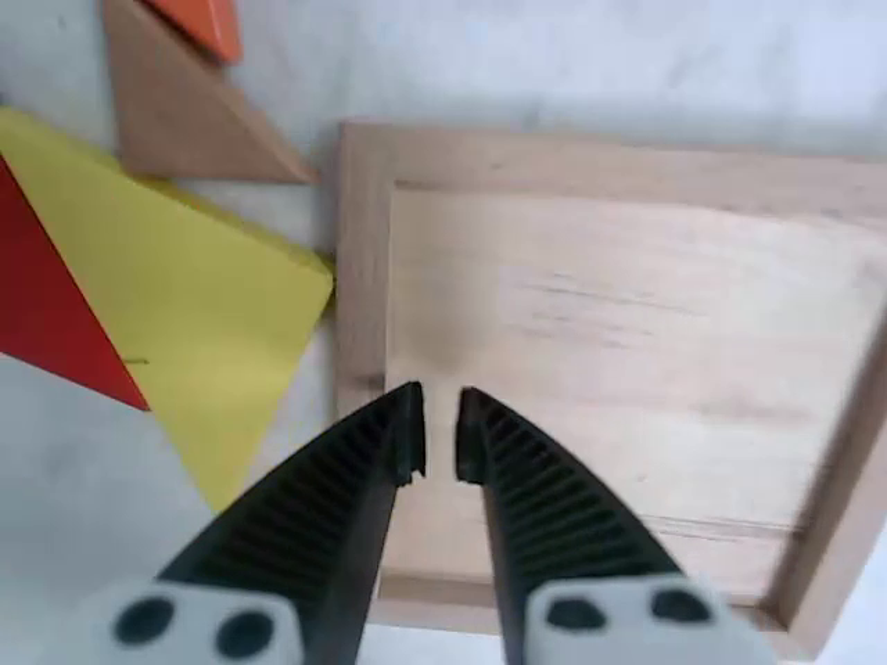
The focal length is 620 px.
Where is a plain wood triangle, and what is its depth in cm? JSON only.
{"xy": [175, 117], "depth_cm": 12.3}
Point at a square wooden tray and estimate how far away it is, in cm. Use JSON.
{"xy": [362, 250], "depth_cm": 13.2}
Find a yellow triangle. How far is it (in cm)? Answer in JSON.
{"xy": [194, 324], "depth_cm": 14.1}
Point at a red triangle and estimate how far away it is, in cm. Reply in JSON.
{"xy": [50, 313], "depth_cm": 14.0}
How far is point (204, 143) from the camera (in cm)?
12.5
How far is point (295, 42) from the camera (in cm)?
12.2
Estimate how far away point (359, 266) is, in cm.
13.3
